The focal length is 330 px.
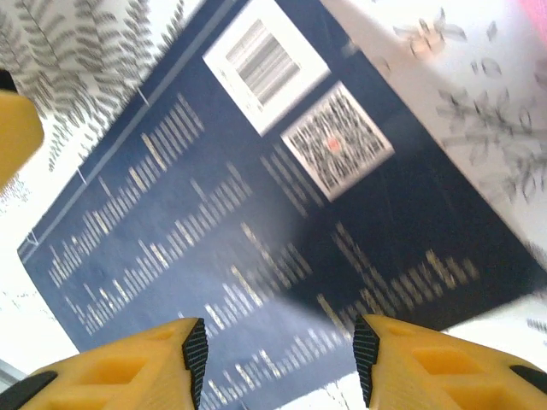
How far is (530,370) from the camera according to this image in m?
0.060

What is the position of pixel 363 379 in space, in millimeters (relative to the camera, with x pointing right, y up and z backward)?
(23, -46, -86)

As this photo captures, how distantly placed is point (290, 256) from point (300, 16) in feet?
0.249

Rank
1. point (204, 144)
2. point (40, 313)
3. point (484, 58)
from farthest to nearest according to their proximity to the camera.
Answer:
point (40, 313)
point (204, 144)
point (484, 58)

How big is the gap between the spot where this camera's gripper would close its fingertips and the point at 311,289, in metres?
0.024

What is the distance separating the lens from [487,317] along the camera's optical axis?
0.351 ft

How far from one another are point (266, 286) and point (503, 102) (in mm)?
94

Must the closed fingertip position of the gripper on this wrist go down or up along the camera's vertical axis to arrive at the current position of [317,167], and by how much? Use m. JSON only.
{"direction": "up", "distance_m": 0.047}

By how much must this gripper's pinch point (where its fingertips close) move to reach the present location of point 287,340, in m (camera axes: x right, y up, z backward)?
(0.003, -0.014, -0.027)

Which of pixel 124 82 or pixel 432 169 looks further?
pixel 124 82

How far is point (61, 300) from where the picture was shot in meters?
0.162

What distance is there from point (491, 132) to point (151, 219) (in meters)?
0.121

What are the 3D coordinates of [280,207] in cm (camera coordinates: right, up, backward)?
(0.2, -0.1, -11.2)

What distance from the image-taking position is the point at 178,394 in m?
0.070

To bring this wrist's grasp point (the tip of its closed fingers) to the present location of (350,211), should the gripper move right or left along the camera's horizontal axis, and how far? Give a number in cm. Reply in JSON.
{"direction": "right", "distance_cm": 2.2}

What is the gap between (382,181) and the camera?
0.100 metres

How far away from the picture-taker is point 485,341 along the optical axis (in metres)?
0.108

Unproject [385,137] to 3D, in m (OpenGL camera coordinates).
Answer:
(0.032, 0.020, -0.097)

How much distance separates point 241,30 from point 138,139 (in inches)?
2.26

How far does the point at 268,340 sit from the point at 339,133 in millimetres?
78

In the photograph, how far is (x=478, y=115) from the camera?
0.097m

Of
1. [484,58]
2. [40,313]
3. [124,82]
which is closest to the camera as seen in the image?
[484,58]

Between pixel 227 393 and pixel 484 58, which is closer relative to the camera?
pixel 484 58

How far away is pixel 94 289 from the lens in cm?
15.2

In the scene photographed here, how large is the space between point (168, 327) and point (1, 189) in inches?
2.36

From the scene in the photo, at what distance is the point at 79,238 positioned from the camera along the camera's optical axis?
0.494ft

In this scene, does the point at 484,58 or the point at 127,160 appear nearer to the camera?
the point at 484,58
